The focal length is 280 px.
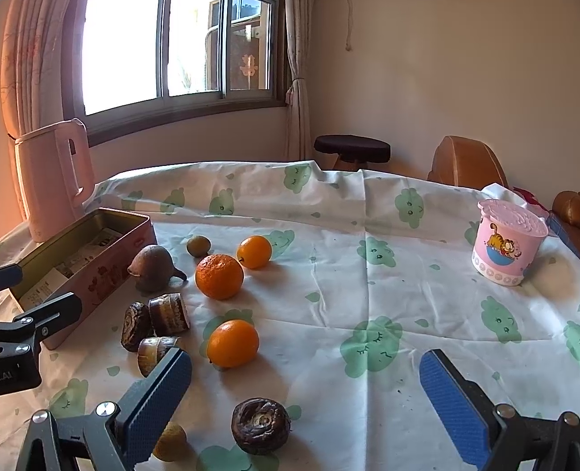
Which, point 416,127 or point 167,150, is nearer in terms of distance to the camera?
point 167,150

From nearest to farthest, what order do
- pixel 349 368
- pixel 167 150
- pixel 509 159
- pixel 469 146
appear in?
pixel 349 368
pixel 469 146
pixel 167 150
pixel 509 159

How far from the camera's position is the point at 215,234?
14.52 inches

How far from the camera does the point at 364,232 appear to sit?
36.8cm

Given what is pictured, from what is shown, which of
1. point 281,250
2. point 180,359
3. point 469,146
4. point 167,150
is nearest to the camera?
point 180,359

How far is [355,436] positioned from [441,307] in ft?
0.530

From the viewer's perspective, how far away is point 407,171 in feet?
7.443

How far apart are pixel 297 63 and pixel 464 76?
1.411 meters

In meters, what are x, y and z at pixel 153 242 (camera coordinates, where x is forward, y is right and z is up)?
(0.319, -0.174, -0.005)

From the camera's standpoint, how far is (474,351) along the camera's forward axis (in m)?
0.186

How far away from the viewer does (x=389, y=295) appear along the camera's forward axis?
0.253 meters

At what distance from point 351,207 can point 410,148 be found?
85.52 inches

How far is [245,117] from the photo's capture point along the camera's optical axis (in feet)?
6.095

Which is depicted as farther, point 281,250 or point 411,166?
point 411,166

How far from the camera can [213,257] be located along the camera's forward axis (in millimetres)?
256

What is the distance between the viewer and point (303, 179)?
0.418m

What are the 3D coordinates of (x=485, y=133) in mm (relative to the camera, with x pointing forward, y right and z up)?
(1789, 1633, 942)

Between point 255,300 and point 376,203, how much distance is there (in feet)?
0.758

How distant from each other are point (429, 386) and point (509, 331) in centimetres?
20.2

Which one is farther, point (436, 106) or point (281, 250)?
point (436, 106)

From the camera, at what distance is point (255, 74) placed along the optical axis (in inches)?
77.56

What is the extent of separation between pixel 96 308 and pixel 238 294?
6.47 inches

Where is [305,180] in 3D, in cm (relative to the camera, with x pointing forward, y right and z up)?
(41.5, 2.4, 8.5)
